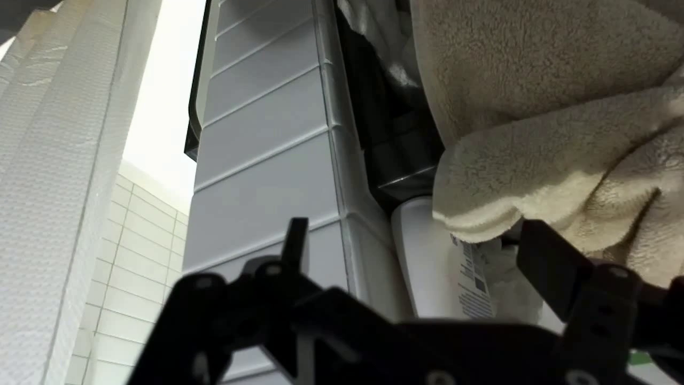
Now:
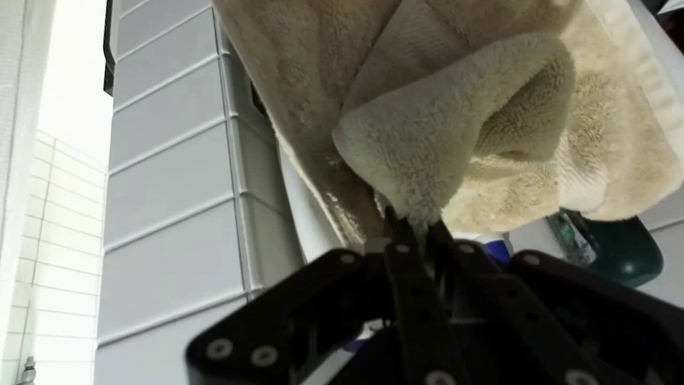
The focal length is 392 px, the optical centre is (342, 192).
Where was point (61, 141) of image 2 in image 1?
[139, 187]
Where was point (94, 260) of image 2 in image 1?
[157, 308]
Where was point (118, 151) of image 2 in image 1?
[196, 245]
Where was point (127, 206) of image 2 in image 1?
hidden
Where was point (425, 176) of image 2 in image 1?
out of view
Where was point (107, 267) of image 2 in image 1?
out of view
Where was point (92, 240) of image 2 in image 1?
[156, 287]
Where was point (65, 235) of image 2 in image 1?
[132, 281]
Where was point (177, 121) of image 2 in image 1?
[272, 214]
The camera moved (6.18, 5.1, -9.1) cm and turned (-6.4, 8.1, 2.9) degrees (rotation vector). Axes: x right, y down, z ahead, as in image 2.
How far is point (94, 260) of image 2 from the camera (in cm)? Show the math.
Same point in image 1: (157, 308)
Lens distortion: small
Corrected for the turn = (157, 308) rotated by (6.4, -8.1, -2.9) degrees = (96, 280)
Disparity in y = 280 - 260 = 20 px
Pixels from centre = 280 - 192 = 88 px
Depth = (focal length * move down - pixels from centre * move ahead) / disparity = (392 * 5.1 - 88 * (-9.1)) / 20 = (1999.2 - (-800.8)) / 20 = 2800 / 20 = 140.0 cm
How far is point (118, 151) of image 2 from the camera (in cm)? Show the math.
Same point in image 1: (196, 245)
Lens distortion: small
Corrected for the turn = (196, 245) rotated by (6.4, -8.1, -2.9) degrees = (133, 212)
Disparity in y = 212 - 151 = 61 px
Pixels from centre = 212 - 192 = 20 px
Depth = (focal length * move down - pixels from centre * move ahead) / disparity = (392 * 5.1 - 20 * (-9.1)) / 61 = (1999.2 - (-182)) / 61 = 2181.2 / 61 = 35.8 cm
